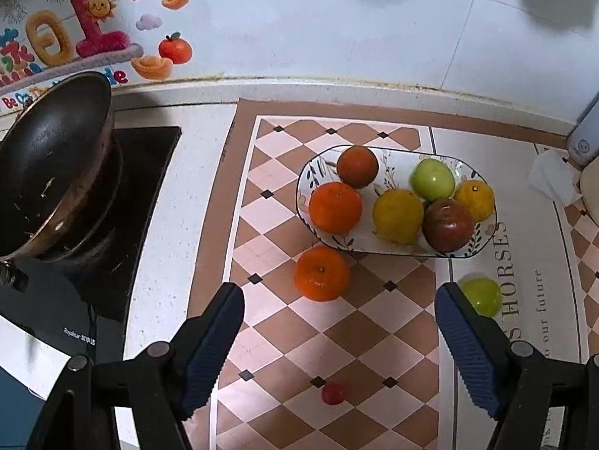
Is the left half of the image free of the green apple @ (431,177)?
yes
If the robot was trying to centre the green apple, did its aim overshoot to the left?
yes
With the camera held level facing south, which way from centre lies the lemon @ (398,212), west or east?
west
Say the lemon is blown rightward. Does it drift toward the edge or the middle of the image?
the edge
